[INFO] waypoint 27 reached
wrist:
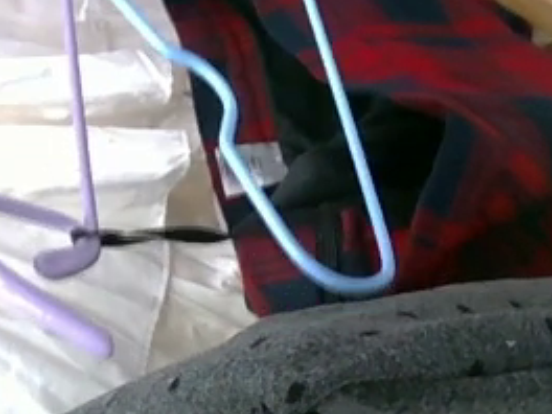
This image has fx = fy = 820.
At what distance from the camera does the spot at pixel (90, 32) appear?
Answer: 54.7 cm
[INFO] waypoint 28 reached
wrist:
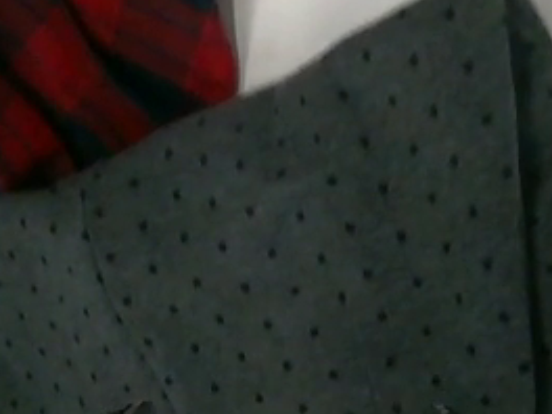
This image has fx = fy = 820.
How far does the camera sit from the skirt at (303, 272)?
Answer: 39.6 cm
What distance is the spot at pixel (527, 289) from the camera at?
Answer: 35.2 cm
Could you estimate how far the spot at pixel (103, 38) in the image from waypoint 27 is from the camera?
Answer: 54.8 cm
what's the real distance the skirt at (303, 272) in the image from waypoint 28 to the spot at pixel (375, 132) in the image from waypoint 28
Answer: 7.5 cm
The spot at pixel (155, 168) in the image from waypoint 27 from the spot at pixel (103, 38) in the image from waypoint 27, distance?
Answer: 9.3 cm
